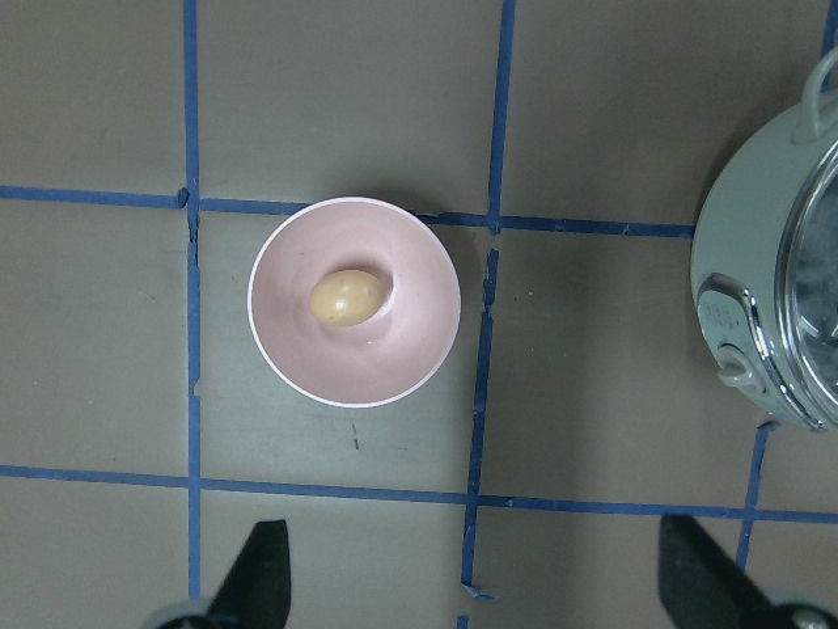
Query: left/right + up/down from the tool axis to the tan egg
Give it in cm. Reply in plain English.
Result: The offset is 7.1cm left and 3.8cm up.
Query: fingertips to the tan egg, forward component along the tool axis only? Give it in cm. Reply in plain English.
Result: Estimated 30.0cm.
